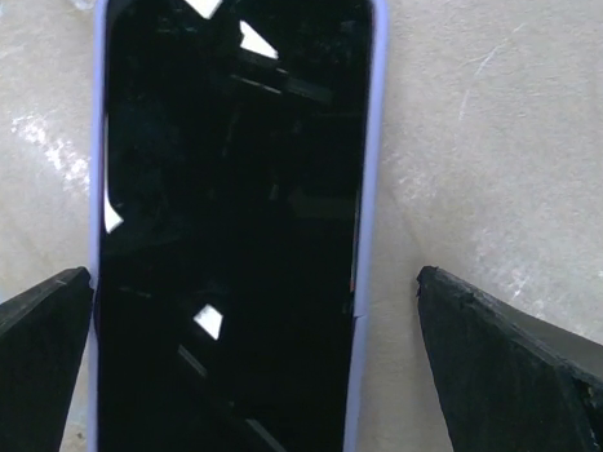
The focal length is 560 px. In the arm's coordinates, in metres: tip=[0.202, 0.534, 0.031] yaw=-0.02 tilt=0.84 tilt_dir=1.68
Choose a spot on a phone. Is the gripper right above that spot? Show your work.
Phone: pixel (236, 231)
Going straight down, the gripper lands at: (253, 309)
Error right in the image ≈ -0.004 m
Error up in the image ≈ 0.021 m
Image right, in the arm's axes = (cos(yaw), sin(yaw)) = (cos(-0.02), sin(-0.02)) = (1.000, -0.020)
Image up, in the arm's axes = (-sin(yaw), cos(yaw)) = (0.020, 1.000)
Move = error right * image right + error up * image up = -0.004 * (1.000, -0.020) + 0.021 * (0.020, 1.000) = (-0.004, 0.021) m
Target = tip + move = (0.202, 0.534) + (-0.004, 0.021) = (0.198, 0.555) m
Distance to move = sqrt((-0.004)^2 + 0.021^2) = 0.021 m
Lined up (within 0.02 m)? 0.021 >= 0.02, so no
